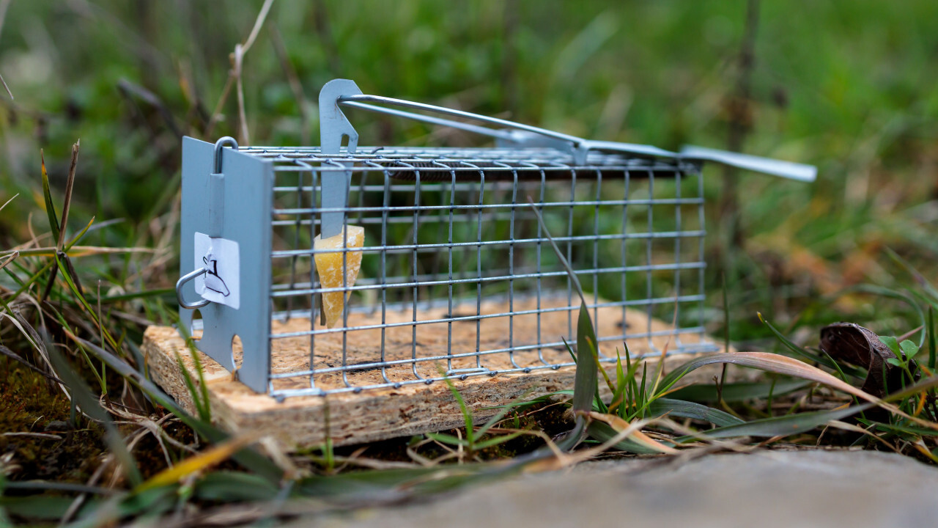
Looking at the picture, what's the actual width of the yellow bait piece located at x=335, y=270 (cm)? 1.2 centimetres.
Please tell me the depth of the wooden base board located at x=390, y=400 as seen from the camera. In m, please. 0.264 metres.
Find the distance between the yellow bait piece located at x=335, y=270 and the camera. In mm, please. 276 millimetres.
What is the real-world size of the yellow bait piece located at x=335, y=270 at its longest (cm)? 2.8 centimetres.
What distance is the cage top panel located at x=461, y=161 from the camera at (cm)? 29.2 centimetres.
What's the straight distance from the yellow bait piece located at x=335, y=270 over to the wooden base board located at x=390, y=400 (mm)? 39 millimetres.
